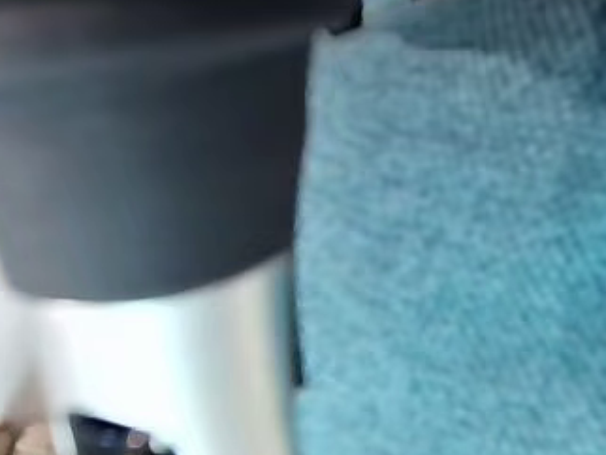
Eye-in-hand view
- closer one? pixel (552, 329) / pixel (255, 299)
= pixel (255, 299)
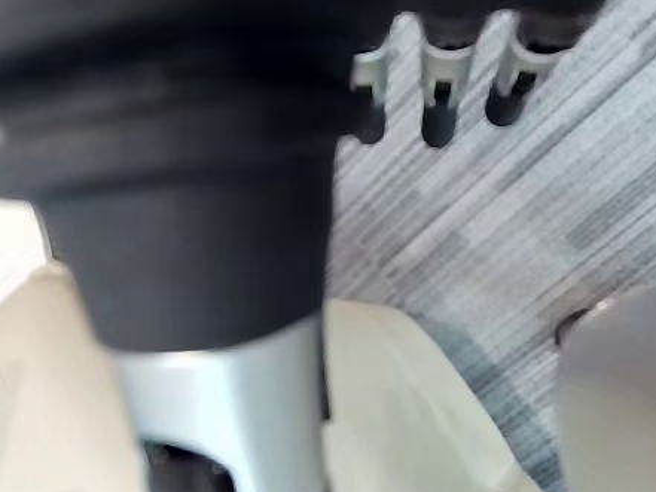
- closer one? pixel (594, 250) / pixel (402, 467)
= pixel (402, 467)
